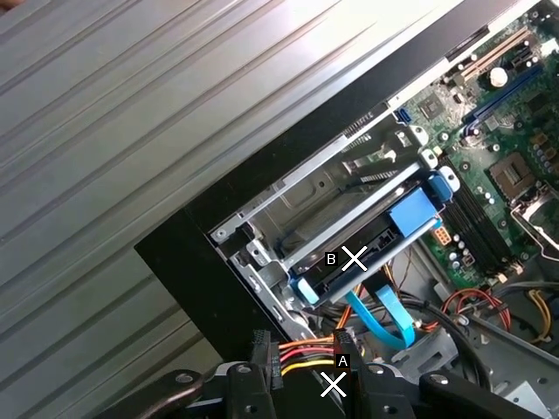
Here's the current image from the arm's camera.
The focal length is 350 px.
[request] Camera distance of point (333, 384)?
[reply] 207 mm.
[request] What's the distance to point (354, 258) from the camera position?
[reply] 220 mm.
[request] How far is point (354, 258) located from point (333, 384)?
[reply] 77 mm.
